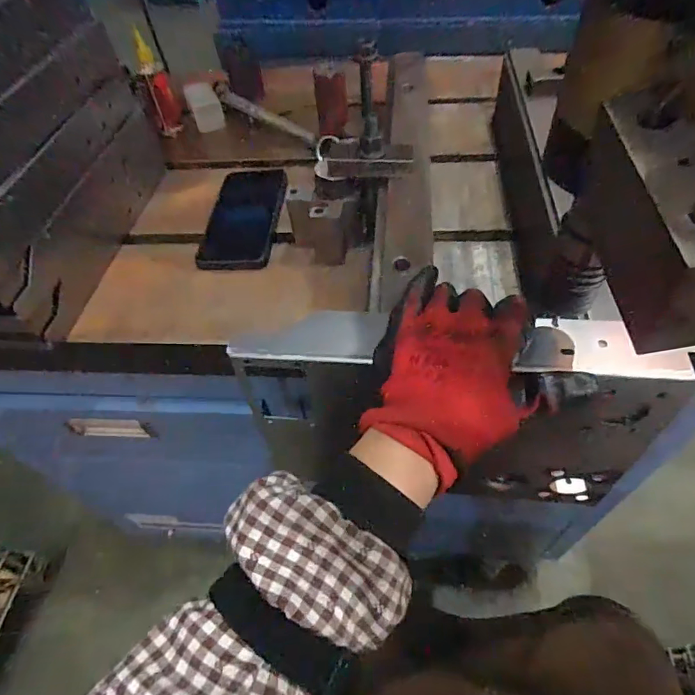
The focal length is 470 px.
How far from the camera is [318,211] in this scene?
0.457 meters

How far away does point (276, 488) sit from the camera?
0.239 metres

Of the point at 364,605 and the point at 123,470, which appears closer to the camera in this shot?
the point at 364,605

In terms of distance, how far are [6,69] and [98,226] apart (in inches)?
6.02

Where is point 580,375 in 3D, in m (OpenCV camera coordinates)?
(0.144, 0.018, 0.290)

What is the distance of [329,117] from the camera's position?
0.601 metres

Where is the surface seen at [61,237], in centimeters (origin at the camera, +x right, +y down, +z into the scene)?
(-27.1, -10.3, 44.4)

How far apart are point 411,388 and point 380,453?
0.044 meters

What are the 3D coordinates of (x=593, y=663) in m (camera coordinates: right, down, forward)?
(0.252, 0.324, 0.483)

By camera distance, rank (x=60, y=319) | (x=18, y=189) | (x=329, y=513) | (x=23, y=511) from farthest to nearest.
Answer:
(x=23, y=511)
(x=60, y=319)
(x=18, y=189)
(x=329, y=513)

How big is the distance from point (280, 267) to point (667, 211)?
1.346 ft

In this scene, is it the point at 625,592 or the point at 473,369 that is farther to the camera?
the point at 625,592

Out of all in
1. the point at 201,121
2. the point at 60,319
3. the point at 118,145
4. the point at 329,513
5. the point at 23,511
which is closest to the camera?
the point at 329,513

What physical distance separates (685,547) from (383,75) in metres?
1.075

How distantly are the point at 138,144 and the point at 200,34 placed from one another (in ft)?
1.928

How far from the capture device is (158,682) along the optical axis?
19.6cm

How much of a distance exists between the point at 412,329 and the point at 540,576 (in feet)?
3.045

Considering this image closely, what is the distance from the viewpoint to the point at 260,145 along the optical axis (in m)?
0.704

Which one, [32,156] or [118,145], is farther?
[118,145]

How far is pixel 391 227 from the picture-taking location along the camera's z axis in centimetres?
39.6

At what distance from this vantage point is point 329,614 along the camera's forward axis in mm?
212

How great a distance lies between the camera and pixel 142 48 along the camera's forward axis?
63.3 cm

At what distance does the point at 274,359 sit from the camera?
1.079 ft
